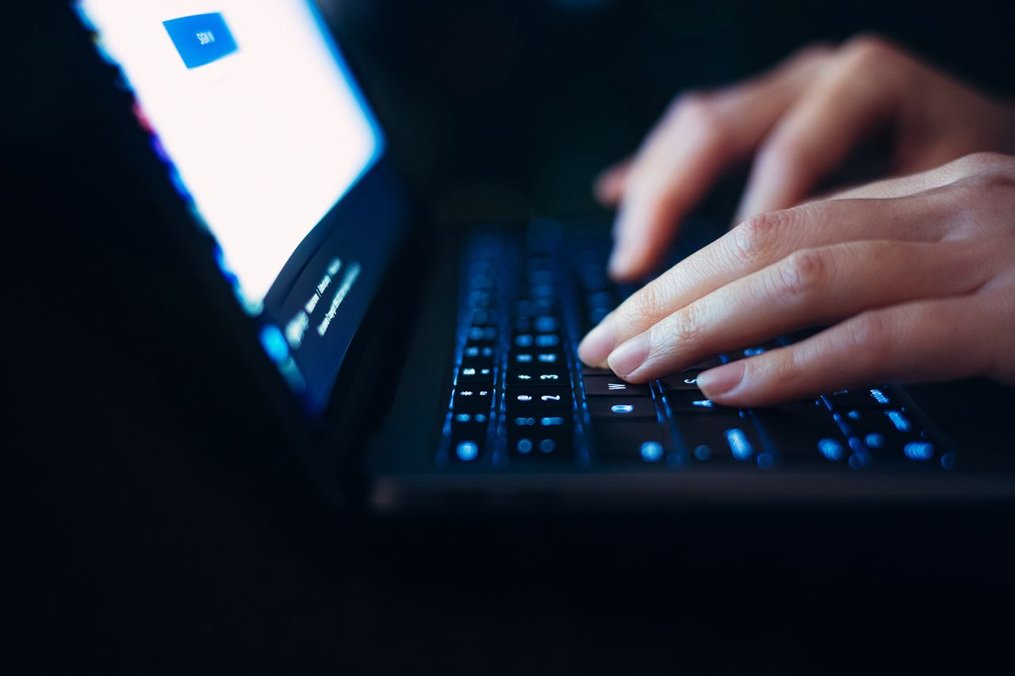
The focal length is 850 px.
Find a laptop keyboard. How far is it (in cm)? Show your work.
Pixel: (610, 411)
Edge pixels: (460, 338), (947, 468)
Size in the image = √((947 - 460)² + (468 - 338)²) = 504 px
True size ≈ 11.0 cm
Depth = focal length · true size / size in the image = 850 · 11.0 / 504 = 18.6 cm
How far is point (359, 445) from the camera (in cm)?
17.9
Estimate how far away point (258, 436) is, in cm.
20.9
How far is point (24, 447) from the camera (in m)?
0.211
